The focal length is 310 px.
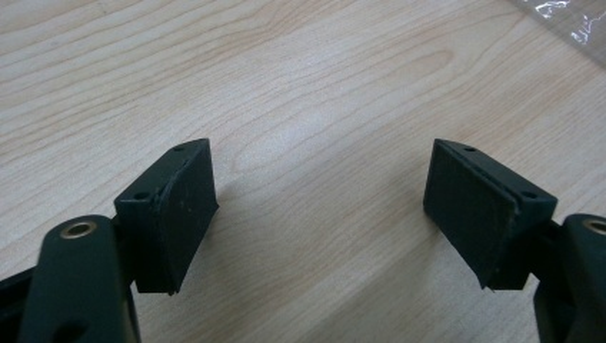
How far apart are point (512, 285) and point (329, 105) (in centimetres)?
8.2

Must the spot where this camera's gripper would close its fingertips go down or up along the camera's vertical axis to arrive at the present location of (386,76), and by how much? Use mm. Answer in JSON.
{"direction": "up", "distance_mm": 35}

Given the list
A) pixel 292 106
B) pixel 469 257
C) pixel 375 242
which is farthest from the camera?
pixel 292 106

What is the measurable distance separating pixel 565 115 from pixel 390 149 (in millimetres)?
73

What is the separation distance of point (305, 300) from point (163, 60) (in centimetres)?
10.9

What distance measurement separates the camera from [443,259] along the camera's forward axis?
0.318 ft

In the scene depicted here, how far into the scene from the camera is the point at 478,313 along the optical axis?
9.0 cm

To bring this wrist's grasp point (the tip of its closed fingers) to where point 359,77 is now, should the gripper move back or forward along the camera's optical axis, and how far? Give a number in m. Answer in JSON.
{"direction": "forward", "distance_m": 0.019}

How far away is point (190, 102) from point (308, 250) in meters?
0.07

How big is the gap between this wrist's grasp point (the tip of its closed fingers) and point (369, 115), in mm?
29

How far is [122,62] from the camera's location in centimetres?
12.7

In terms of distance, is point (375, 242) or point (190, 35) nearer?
point (375, 242)

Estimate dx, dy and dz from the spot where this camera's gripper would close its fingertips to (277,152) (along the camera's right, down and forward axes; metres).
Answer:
(-0.014, -0.002, 0.004)

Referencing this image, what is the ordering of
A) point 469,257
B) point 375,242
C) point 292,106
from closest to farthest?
point 469,257 < point 375,242 < point 292,106

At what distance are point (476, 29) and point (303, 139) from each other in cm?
9.9

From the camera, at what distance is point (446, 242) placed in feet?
0.33

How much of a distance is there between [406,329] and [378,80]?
0.09 metres

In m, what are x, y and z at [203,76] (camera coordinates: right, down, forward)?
(-0.040, -0.039, 0.125)

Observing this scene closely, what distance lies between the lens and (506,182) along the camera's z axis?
0.223 feet

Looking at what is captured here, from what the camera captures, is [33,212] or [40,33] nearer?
[33,212]

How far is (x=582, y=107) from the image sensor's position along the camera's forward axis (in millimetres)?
123

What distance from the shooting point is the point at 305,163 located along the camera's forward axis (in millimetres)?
110

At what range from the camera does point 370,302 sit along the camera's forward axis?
91 millimetres

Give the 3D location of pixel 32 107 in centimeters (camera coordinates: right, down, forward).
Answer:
(-10.3, -2.4, 11.7)

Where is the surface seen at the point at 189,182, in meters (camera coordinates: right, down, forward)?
(-0.027, 0.002, 0.073)

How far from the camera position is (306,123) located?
117mm

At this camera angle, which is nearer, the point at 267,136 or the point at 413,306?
the point at 413,306
